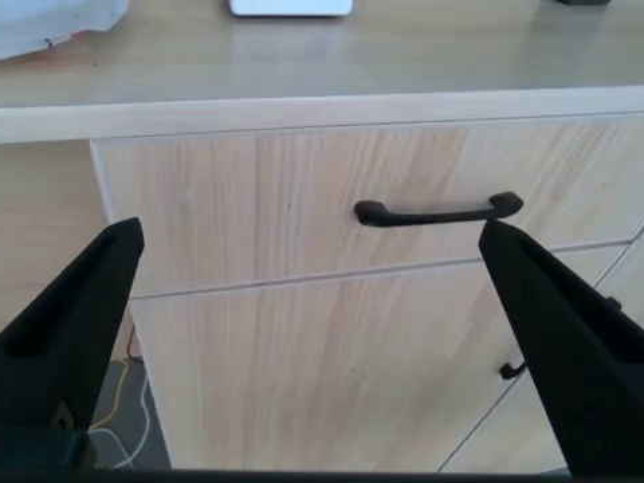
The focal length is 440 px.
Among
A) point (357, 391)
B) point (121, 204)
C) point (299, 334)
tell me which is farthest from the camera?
point (357, 391)

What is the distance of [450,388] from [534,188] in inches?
11.02

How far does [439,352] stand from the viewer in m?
0.435

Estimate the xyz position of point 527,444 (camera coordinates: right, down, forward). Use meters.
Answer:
(0.333, 0.330, 0.748)

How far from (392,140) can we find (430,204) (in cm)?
6.1

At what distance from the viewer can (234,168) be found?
234mm

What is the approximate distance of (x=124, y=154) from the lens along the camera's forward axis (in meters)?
0.213

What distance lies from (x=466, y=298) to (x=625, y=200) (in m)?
0.130

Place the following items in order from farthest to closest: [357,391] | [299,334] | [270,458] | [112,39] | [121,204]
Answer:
[270,458] > [357,391] > [299,334] > [112,39] > [121,204]

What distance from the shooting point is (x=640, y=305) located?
468 mm

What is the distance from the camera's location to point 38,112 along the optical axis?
0.650 ft

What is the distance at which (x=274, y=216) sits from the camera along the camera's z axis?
0.864 feet

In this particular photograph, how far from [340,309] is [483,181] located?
0.451ft

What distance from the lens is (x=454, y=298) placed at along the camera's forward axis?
1.224 ft

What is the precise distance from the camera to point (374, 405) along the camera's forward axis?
49.0cm

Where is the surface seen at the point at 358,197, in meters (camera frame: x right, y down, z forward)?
(0.022, -0.026, 0.270)

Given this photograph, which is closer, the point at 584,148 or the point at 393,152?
the point at 393,152

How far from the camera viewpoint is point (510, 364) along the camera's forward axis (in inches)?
19.42

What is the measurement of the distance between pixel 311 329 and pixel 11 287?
0.831m

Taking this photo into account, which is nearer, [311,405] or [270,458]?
[311,405]

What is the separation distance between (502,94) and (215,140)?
151mm

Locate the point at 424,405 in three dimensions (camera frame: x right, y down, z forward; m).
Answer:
(0.118, 0.190, 0.522)

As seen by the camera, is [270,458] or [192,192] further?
[270,458]
